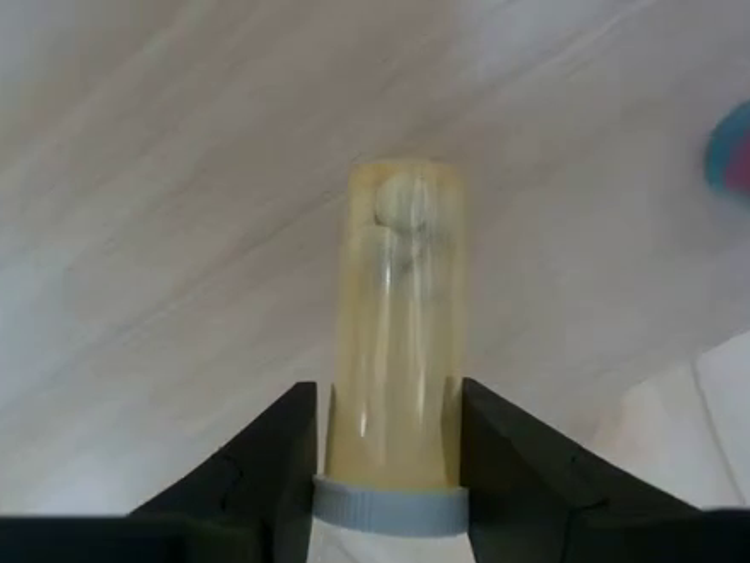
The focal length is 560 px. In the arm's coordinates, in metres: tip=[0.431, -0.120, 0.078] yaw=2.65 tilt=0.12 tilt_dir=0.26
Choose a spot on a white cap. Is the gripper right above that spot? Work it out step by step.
White cap: at (392, 505)
Where the gripper would land: (382, 401)
Offset right in the picture ≈ 0.001 m
Offset up in the picture ≈ 0.002 m
Picture right, in the arm's axes = (cos(yaw), sin(yaw)) = (cos(2.65), sin(2.65)) = (-0.882, 0.472)
Picture up, in the arm's axes = (-sin(yaw), cos(yaw)) = (-0.472, -0.882)
Move = offset right × picture right + offset up × picture up = 0.001 × (-0.882, 0.472) + 0.002 × (-0.472, -0.882) = (-0.002, -0.001) m
Target = tip + move = (0.431, -0.120) + (-0.002, -0.001) = (0.429, -0.121) m
Length of the move = √((-0.002)² + (-0.001)²) = 0.002 m
Lined up (within 0.02 m)? 0.002 < 0.02, so yes
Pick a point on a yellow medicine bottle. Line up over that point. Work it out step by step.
Yellow medicine bottle: at (401, 342)
Where the gripper would land: (382, 401)
Offset right in the picture ≈ 0.002 m
Offset up in the picture ≈ 0.019 m
Picture right, in the arm's axes = (cos(yaw), sin(yaw)) = (cos(2.65), sin(2.65)) = (-0.882, 0.472)
Picture up, in the arm's axes = (-sin(yaw), cos(yaw)) = (-0.472, -0.882)
Move = offset right × picture right + offset up × picture up = 0.002 × (-0.882, 0.472) + 0.019 × (-0.472, -0.882) = (-0.011, -0.016) m
Target = tip + move = (0.431, -0.120) + (-0.011, -0.016) = (0.420, -0.136) m
Length of the move = √((-0.011)² + (-0.016)²) = 0.019 m
Lined up to begin with (within 0.02 m)? 0.019 < 0.02, so yes
